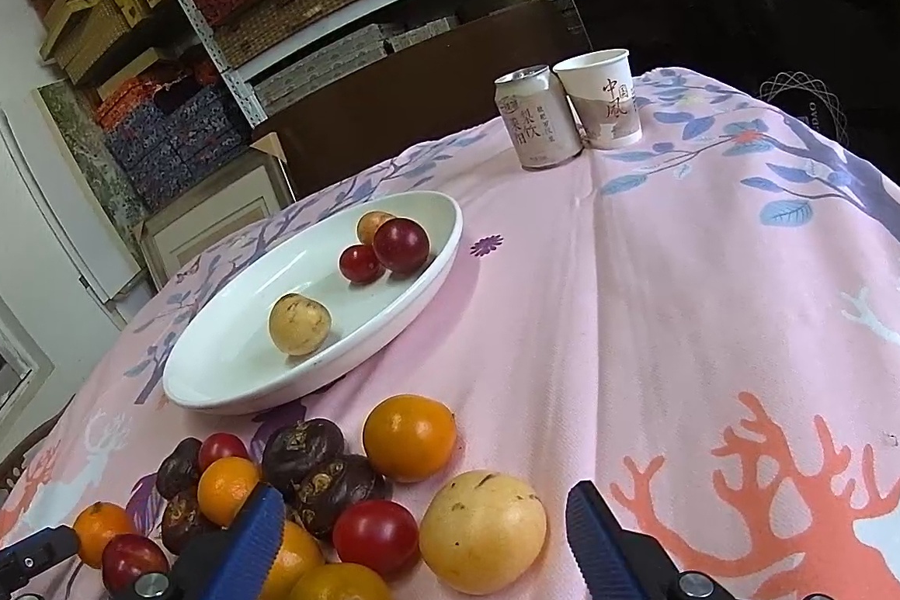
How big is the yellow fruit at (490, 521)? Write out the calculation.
True size ≈ 4.2 cm
Edges: (436, 576), (529, 484)
Size in the image = √((529 − 436)² + (576 − 484)²) = 131 px
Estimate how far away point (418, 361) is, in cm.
26.8
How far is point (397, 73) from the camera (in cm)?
104.1
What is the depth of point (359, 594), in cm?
13.9
